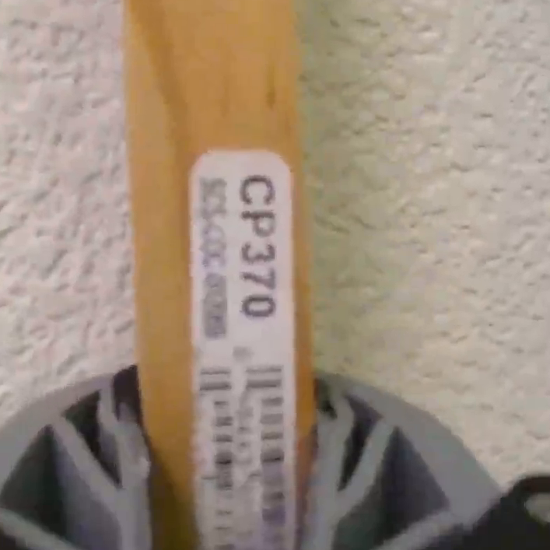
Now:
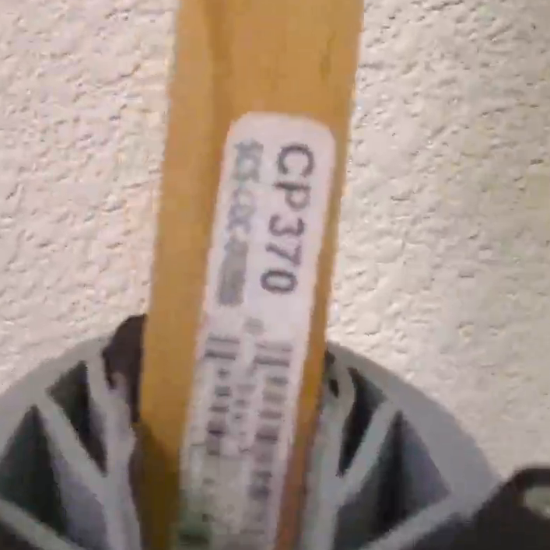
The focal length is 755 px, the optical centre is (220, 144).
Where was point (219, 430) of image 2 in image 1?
moved
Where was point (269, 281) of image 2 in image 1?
moved
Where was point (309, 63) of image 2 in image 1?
moved
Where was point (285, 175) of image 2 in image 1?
moved
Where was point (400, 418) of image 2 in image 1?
on the gripper
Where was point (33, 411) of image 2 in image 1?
on the gripper
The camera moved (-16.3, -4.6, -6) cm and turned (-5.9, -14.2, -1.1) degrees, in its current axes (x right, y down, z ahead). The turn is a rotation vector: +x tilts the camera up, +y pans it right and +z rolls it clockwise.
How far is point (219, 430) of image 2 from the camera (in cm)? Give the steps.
Match in image 1: it moved, so can't triangulate
Depth ≈ 8.2 cm
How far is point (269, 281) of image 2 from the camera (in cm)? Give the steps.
Match in image 1: it moved, so can't triangulate
Depth ≈ 8.0 cm
